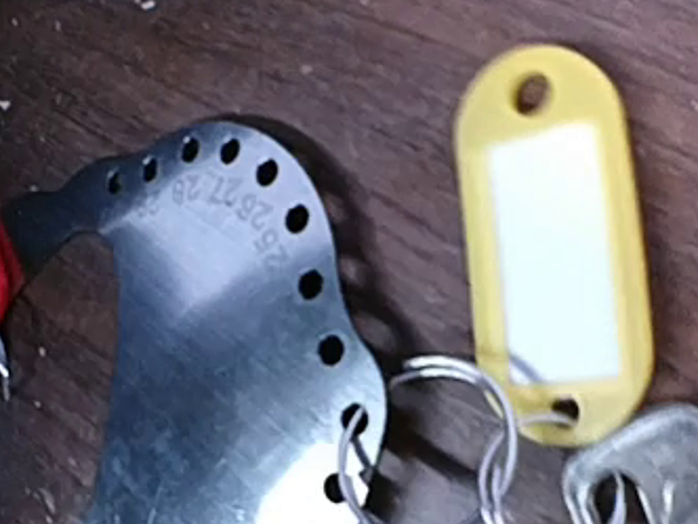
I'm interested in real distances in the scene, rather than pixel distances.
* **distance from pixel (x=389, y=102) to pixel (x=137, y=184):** 4.9cm
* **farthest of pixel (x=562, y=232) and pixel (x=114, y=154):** pixel (x=114, y=154)
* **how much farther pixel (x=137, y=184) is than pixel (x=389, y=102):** 2.3cm
